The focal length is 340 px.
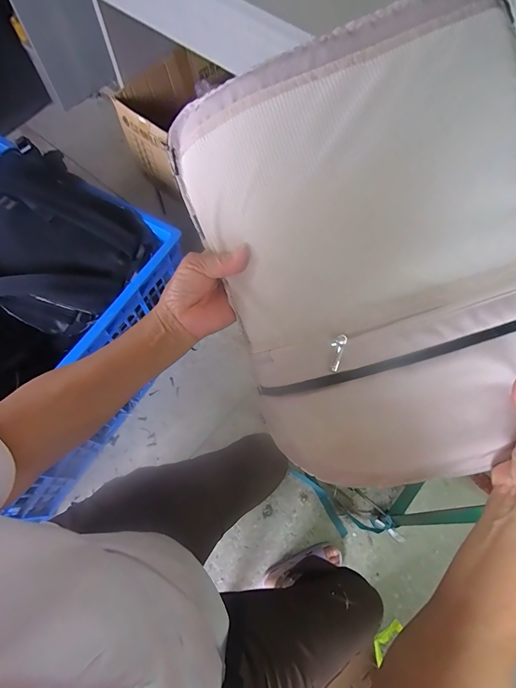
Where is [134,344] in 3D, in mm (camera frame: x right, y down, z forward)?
(-114, 3, 316)

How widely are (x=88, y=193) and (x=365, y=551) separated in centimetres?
121.2

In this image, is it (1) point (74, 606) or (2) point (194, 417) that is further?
(2) point (194, 417)

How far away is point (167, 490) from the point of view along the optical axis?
0.54 meters

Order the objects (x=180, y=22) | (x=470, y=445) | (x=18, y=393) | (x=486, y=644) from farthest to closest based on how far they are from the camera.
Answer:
(x=180, y=22)
(x=18, y=393)
(x=470, y=445)
(x=486, y=644)

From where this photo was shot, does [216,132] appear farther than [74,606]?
Yes

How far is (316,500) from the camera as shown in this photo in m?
0.97

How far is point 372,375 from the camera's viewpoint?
10.91 inches

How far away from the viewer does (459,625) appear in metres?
0.21

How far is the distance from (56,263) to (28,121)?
1.50 meters

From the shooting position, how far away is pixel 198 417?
1.10 m

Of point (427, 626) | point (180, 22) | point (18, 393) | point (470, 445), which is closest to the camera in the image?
point (427, 626)

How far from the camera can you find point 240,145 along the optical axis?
29.2 cm

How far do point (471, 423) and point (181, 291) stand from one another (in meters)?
0.28

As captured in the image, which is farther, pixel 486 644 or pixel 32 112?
pixel 32 112

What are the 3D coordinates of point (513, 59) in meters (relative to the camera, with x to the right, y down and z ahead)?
(0.193, -0.211, 0.272)

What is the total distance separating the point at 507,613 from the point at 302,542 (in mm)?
823

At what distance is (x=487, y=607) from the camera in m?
0.21

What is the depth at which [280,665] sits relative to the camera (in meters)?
0.40

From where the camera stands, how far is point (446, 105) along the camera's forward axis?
0.888ft

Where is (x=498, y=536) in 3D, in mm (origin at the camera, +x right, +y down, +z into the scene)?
(177, 142, 228)

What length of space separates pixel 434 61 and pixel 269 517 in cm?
100.8

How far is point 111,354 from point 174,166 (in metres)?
0.18
